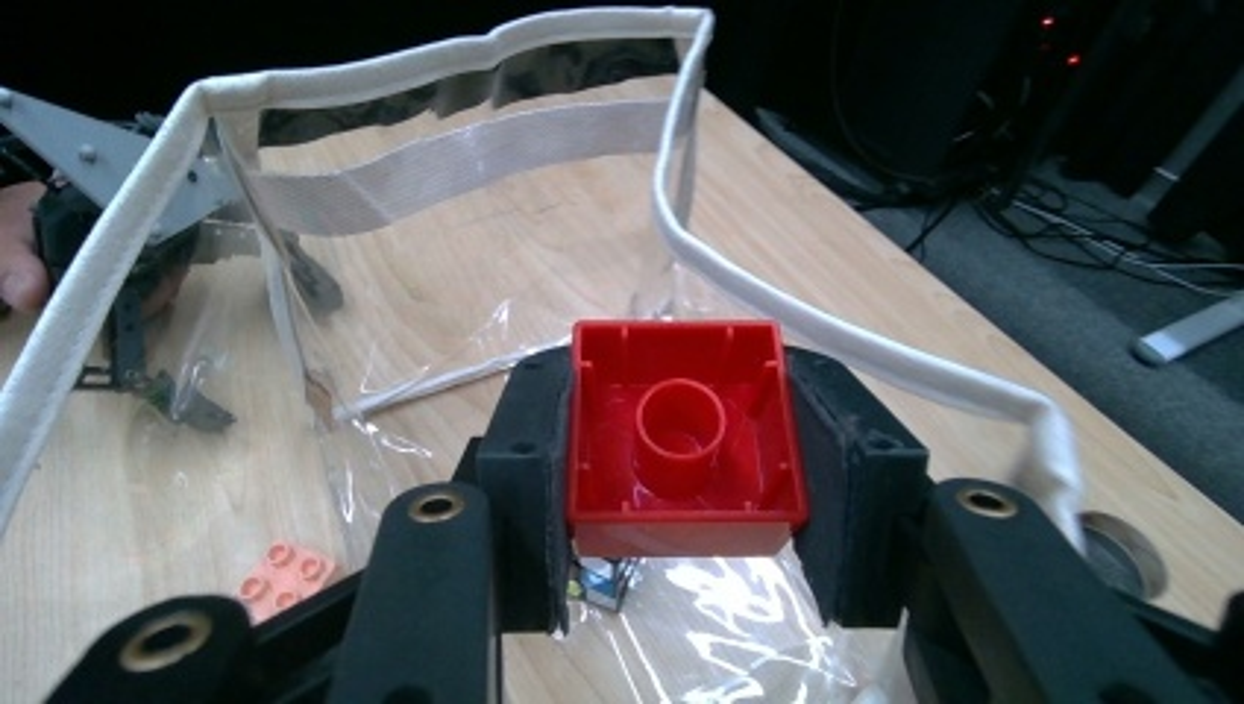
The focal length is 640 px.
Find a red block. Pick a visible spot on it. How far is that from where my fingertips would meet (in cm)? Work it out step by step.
Where the fingertips would meet: pixel (671, 389), depth ~ 11.2 cm
Red block: pixel (685, 482), depth ~ 9.3 cm
Forward = object depth - fingertip depth = 9.3 - 11.2 = -1.9 cm
Right of the fingertips ~ 0.0 cm
Down from the fingertips ~ 1.2 cm
Total distance = sqrt(forward**2 + right**2 + down**2) = sqrt((-1.9)**2 + 0.0**2 + 1.2**2) = 2.2 cm
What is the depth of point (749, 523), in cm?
8.6
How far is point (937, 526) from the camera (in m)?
0.067
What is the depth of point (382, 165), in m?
0.209
